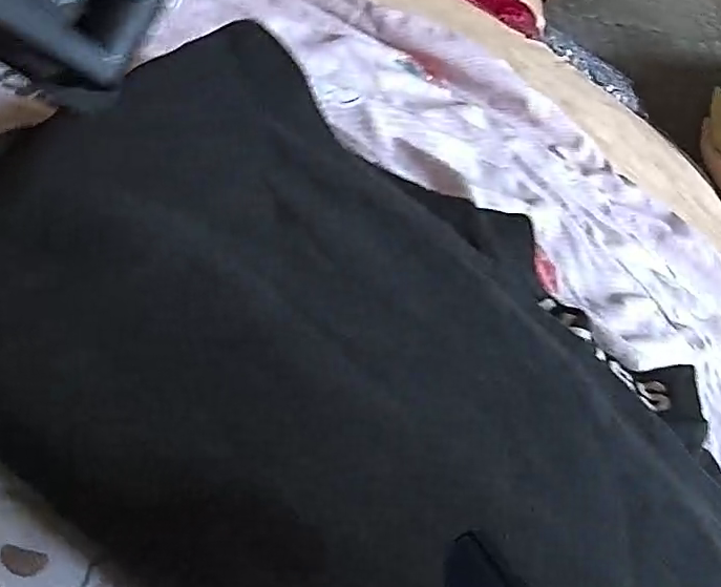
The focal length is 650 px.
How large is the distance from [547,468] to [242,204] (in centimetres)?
12.4

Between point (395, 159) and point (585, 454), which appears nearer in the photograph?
point (585, 454)

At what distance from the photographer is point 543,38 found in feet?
5.32

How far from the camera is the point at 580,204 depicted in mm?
527

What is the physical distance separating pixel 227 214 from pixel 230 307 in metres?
0.04

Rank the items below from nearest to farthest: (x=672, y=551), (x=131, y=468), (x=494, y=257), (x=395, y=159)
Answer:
(x=131, y=468), (x=672, y=551), (x=494, y=257), (x=395, y=159)

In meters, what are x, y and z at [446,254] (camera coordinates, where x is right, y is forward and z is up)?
(0.034, 0.252, 0.015)

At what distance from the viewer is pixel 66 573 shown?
0.11m

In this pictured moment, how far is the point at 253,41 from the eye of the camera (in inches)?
10.29

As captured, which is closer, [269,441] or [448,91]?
[269,441]

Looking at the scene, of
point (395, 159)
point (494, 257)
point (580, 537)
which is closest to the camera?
point (580, 537)

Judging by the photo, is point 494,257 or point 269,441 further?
point 494,257

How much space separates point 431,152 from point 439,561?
29.7cm

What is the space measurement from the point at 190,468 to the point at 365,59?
413 millimetres

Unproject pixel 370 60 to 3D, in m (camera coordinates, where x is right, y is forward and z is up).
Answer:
(0.016, 0.484, 0.181)

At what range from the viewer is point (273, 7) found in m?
0.47

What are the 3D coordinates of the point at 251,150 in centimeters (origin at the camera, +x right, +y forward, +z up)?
(-3.8, 22.8, 5.2)

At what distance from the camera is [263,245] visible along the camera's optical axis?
191mm

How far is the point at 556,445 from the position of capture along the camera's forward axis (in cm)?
19.7

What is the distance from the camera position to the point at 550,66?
1.29 meters

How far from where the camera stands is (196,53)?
23.7cm

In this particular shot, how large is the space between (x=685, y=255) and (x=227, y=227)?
1.776 feet

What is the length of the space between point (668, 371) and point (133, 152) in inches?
11.03
